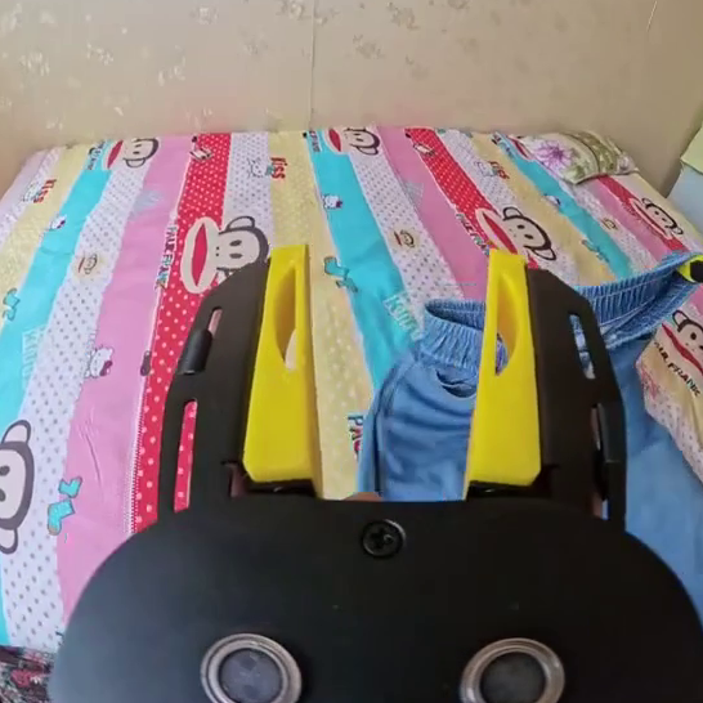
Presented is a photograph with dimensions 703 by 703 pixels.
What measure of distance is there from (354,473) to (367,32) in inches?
40.38

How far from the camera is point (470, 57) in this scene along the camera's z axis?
0.803 m

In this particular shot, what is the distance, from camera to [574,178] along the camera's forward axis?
2.952ft

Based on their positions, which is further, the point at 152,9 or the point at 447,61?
the point at 447,61

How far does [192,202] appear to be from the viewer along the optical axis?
2.316 feet

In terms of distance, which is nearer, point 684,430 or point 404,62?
point 684,430

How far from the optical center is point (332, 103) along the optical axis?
88.4 centimetres

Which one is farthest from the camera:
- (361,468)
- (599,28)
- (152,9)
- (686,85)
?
(686,85)

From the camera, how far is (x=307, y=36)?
70.8 centimetres

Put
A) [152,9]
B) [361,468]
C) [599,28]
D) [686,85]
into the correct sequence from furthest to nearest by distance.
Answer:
[686,85] → [599,28] → [152,9] → [361,468]

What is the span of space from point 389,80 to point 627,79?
3.397 feet

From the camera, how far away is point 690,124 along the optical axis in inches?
42.16

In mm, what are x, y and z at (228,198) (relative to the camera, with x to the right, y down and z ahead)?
(-277, -316, 721)

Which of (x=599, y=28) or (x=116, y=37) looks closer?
(x=116, y=37)

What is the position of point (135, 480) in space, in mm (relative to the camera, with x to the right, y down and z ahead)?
(-265, 171, 407)

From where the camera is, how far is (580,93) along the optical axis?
92.8cm

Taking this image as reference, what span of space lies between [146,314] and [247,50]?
73.2cm

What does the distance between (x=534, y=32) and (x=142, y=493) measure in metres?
1.460

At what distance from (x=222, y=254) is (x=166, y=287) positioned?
0.118 m

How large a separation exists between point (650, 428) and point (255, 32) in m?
1.229

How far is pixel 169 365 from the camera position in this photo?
0.503m

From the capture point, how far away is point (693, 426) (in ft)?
1.553

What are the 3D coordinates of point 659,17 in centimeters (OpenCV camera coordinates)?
(118.4, -120.6, 63.1)
